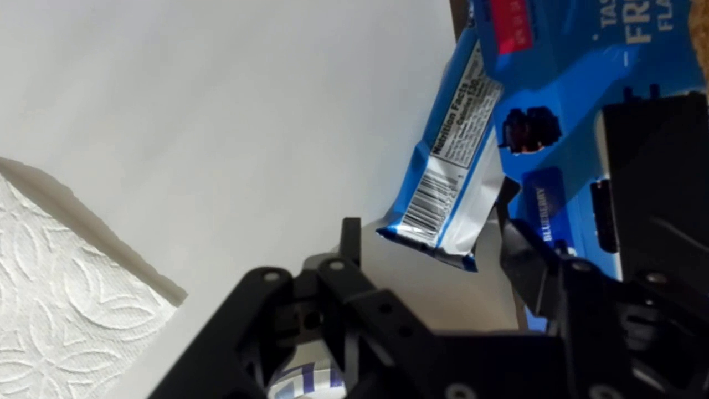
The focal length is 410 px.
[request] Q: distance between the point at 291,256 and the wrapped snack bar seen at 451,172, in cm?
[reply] 8.7 centimetres
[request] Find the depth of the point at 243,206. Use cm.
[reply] 19.5 centimetres
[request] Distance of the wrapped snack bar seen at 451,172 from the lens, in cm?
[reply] 18.0 centimetres
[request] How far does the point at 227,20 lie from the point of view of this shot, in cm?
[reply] 18.7 centimetres
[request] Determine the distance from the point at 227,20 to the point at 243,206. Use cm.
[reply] 8.6 centimetres
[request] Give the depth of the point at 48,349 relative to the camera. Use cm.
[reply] 18.9 centimetres
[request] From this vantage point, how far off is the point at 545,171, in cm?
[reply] 16.8 centimetres
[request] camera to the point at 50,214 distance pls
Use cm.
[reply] 18.3 centimetres
